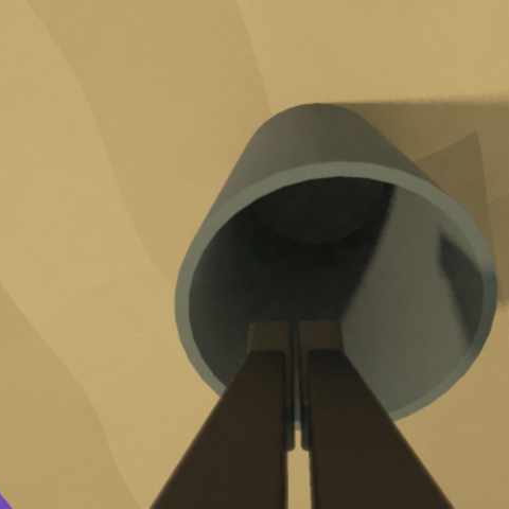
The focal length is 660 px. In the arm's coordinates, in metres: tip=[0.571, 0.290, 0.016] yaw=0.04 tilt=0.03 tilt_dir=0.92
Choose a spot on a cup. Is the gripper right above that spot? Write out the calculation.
Cup: pixel (338, 260)
Where the gripper would land: (285, 153)
Offset right in the picture ≈ 0.016 m
Offset up in the picture ≈ -0.033 m
Picture right, in the arm's axes = (cos(yaw), sin(yaw)) = (cos(0.04), sin(0.04)) = (0.999, 0.040)
Picture up, in the arm's axes = (-sin(yaw), cos(yaw)) = (-0.040, 0.999)
Move = offset right · picture right + offset up · picture up = 0.016 · (0.999, 0.040) + (-0.033) · (-0.040, 0.999) = (0.017, -0.032) m
Goal = tip + move = (0.571, 0.290) + (0.017, -0.032) = (0.588, 0.258) m
Distance to move = √(0.017² + (-0.032)²) = 0.036 m
Lined up (within 0.02 m)? 0.036 ≥ 0.02, so no
